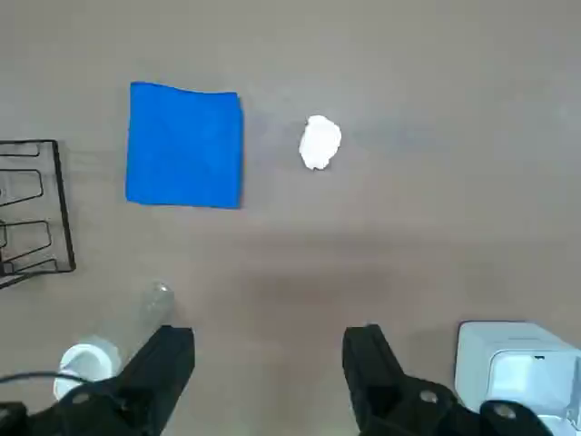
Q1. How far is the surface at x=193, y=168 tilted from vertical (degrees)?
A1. 87 degrees

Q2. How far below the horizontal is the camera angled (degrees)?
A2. 82 degrees

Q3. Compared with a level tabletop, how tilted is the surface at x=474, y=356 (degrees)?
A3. 88 degrees

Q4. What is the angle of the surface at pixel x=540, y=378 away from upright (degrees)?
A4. 72 degrees

